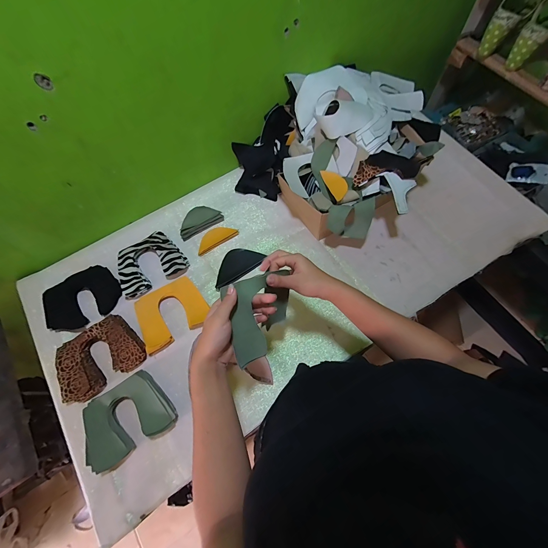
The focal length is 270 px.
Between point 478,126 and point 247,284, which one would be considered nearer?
point 247,284

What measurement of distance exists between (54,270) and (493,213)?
1.14m

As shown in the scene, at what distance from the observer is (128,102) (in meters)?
0.52

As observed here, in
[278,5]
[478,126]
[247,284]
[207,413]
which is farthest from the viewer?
[478,126]

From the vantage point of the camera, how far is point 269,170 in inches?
28.66

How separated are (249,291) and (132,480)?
445mm

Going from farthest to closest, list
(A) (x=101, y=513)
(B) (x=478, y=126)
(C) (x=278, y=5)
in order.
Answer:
1. (B) (x=478, y=126)
2. (C) (x=278, y=5)
3. (A) (x=101, y=513)

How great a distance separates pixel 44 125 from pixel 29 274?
40.2cm

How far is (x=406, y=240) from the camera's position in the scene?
674 millimetres

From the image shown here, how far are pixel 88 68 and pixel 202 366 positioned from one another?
0.51 metres

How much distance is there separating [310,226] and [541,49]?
2.502 ft

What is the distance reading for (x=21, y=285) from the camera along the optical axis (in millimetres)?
666

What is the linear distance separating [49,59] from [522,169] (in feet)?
3.80

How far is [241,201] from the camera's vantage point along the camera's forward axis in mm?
742

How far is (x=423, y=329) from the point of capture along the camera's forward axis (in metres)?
0.38

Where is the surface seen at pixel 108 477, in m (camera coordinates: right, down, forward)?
(-0.313, 0.389, 0.500)

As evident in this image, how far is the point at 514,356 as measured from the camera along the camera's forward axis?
1242mm

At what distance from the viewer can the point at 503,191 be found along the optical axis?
27.30 inches

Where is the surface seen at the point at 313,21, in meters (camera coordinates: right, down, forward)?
(0.086, -0.540, 0.595)

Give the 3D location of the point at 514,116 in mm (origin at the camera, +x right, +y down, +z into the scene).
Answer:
(912, -590, 1018)

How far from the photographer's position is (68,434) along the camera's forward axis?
1.748ft

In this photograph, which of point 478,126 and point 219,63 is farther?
point 478,126

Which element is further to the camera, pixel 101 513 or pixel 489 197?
pixel 489 197
